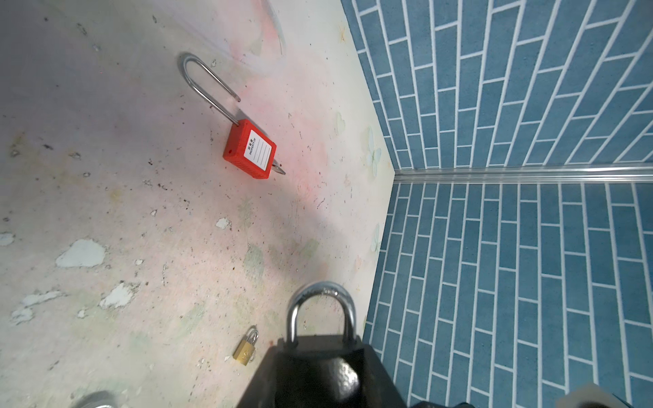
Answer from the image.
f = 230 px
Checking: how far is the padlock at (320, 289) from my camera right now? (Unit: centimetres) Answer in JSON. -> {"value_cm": 8.3}
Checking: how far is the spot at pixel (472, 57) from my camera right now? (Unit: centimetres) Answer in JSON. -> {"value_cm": 43.2}
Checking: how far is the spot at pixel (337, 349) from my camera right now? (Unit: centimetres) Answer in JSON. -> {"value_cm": 8.3}
